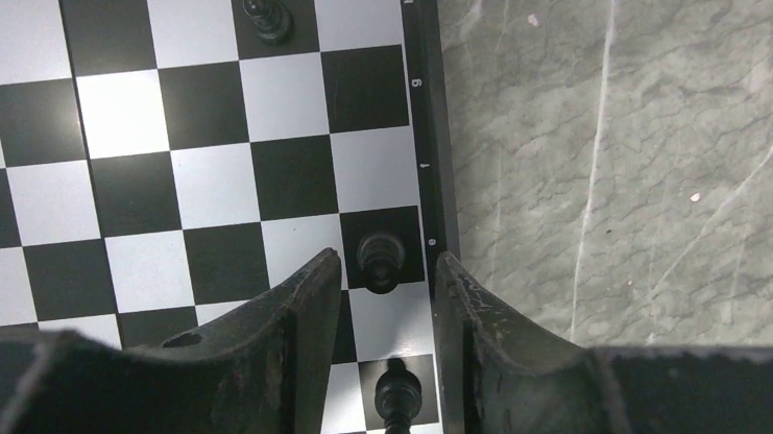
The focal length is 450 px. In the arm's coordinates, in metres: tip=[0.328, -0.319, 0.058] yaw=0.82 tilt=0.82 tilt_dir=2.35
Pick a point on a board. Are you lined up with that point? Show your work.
Board: at (190, 152)
Where the gripper would land, going straight down: (387, 246)
Offset right in the picture ≈ -0.077 m
Offset up in the picture ≈ 0.036 m
Picture right, in the arm's axes = (cos(yaw), sin(yaw)) = (cos(0.82), sin(0.82)) = (0.682, 0.731)
Picture up, in the arm's axes = (-sin(yaw), cos(yaw)) = (-0.731, 0.682)
Move = offset right * picture right + offset up * picture up = -0.077 * (0.682, 0.731) + 0.036 * (-0.731, 0.682) = (-0.079, -0.032) m
Goal = tip + move = (0.328, -0.319) + (-0.079, -0.032) = (0.249, -0.351) m
Length of the move = sqrt((-0.079)^2 + (-0.032)^2) = 0.085 m
Lined up (within 0.02 m)? 0.085 >= 0.02, so no
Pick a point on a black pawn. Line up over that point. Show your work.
Black pawn: at (269, 16)
Where the gripper would land, going straight down: (387, 246)
Offset right in the picture ≈ -0.044 m
Offset up in the picture ≈ 0.086 m
Picture right, in the arm's axes = (cos(yaw), sin(yaw)) = (cos(0.82), sin(0.82)) = (0.682, 0.731)
Picture up, in the arm's axes = (-sin(yaw), cos(yaw)) = (-0.731, 0.682)
Move = offset right * picture right + offset up * picture up = -0.044 * (0.682, 0.731) + 0.086 * (-0.731, 0.682) = (-0.093, 0.026) m
Goal = tip + move = (0.328, -0.319) + (-0.093, 0.026) = (0.235, -0.293) m
Length of the move = sqrt((-0.093)^2 + 0.026^2) = 0.097 m
Lined up to begin with (within 0.02 m)? 0.097 >= 0.02, so no
